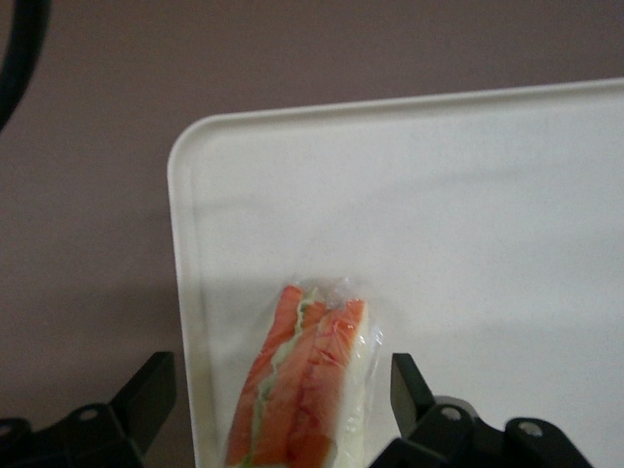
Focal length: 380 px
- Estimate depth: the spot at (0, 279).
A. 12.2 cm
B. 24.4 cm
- B
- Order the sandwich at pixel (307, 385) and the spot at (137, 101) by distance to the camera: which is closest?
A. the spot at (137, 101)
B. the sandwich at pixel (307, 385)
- B
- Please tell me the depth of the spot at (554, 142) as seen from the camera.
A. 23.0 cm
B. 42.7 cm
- A
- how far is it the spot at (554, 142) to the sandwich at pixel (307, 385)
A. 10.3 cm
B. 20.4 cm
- B
